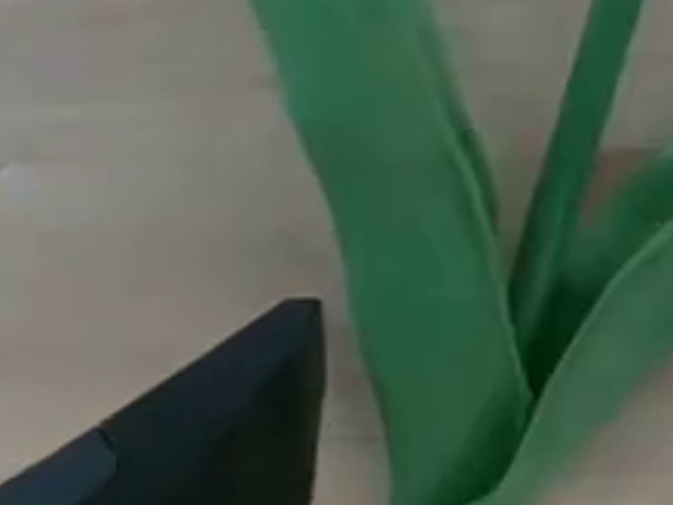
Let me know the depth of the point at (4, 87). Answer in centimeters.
10.7 cm
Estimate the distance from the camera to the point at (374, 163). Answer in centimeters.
9.6 cm
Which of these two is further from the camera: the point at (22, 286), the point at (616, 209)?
the point at (22, 286)
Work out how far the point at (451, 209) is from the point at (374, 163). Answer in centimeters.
0.9 cm
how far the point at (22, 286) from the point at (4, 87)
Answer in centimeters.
2.4 cm
